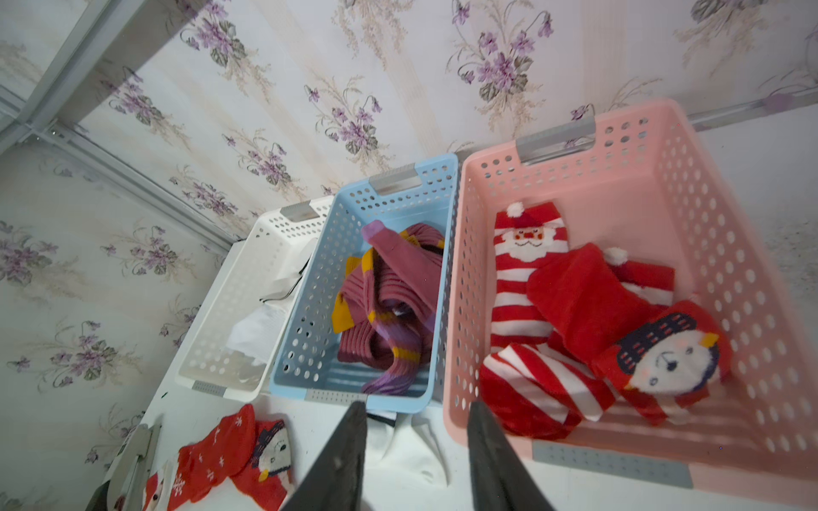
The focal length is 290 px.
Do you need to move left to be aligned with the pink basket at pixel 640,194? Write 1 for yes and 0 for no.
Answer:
0
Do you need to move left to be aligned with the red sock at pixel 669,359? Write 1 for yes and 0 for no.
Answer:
0
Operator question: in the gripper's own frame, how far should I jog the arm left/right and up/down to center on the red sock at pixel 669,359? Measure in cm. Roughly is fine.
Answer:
19 centimetres right, 7 centimetres down.
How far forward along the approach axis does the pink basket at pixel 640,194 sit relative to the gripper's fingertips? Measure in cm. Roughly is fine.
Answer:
Around 26 centimetres.
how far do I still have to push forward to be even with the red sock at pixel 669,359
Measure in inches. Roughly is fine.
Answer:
Around 4 inches.
